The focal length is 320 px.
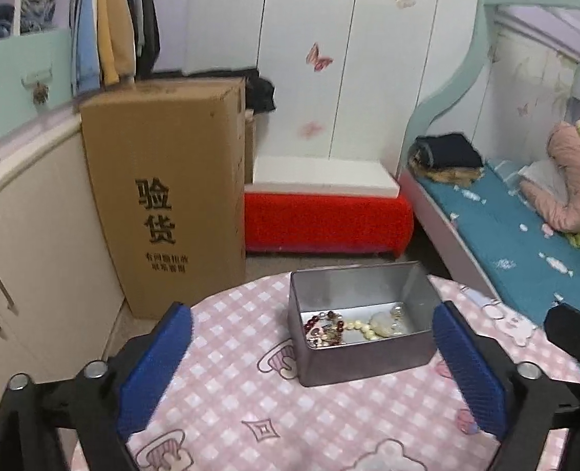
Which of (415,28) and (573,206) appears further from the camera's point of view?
(415,28)

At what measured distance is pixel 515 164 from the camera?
1.481 metres

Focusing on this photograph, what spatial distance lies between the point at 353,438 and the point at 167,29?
4.932 ft

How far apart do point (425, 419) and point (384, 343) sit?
0.096 meters

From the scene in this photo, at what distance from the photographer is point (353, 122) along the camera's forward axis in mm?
1485

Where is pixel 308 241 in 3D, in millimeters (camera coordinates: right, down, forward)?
(83, 28, 1429)

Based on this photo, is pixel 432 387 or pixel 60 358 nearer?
pixel 432 387

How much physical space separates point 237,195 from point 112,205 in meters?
0.406

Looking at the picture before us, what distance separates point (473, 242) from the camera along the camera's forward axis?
0.990 m

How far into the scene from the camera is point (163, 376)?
93 mm

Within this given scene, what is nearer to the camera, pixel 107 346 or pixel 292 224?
pixel 107 346

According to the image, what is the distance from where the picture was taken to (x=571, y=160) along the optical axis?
100.6 centimetres

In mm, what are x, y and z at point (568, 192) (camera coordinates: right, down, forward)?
(1275, -180, 1023)

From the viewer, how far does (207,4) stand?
1104 millimetres

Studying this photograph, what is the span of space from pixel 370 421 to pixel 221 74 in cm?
121.9

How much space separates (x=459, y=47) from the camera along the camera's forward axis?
1220mm

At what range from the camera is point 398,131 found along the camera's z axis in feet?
4.945
